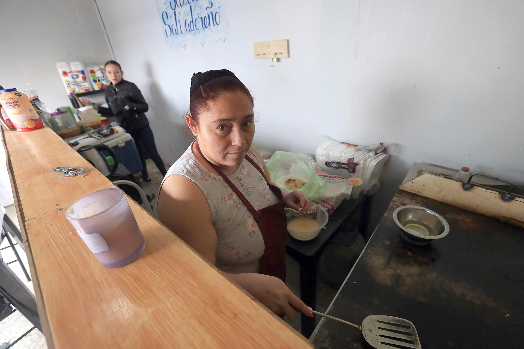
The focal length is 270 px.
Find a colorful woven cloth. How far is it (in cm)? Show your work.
Location: (333, 189)
Endpoints: (306, 155), (338, 206)
Apparent span = √((338 - 306)² + (206 - 155)²) = 60 px
Actual span ≈ 24.0 cm
Distance = focal length × actual span / apparent span = 270 × 24.0 / 60 = 108.0 cm
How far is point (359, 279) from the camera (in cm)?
71.9
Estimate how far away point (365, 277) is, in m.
0.722
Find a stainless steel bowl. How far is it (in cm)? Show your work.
Location: (420, 224)
Endpoints: (393, 216), (449, 232)
Apparent span = √((449 - 393)² + (232 - 216)²) = 58 px
Actual span ≈ 18.6 cm
Distance = focal length × actual span / apparent span = 270 × 18.6 / 58 = 86.6 cm
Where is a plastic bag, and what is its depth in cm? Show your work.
Location: (296, 171)
Endpoints: (270, 158), (325, 191)
Apparent span = √((325 - 270)² + (191 - 158)²) = 64 px
Actual span ≈ 28.2 cm
Distance = focal length × actual span / apparent span = 270 × 28.2 / 64 = 119.0 cm
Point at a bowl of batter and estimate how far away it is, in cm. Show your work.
Location: (307, 224)
Endpoints: (288, 231), (327, 216)
Apparent span = √((327 - 288)² + (231 - 216)²) = 42 px
Actual span ≈ 15.4 cm
Distance = focal length × actual span / apparent span = 270 × 15.4 / 42 = 99.0 cm
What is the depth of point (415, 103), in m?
1.029
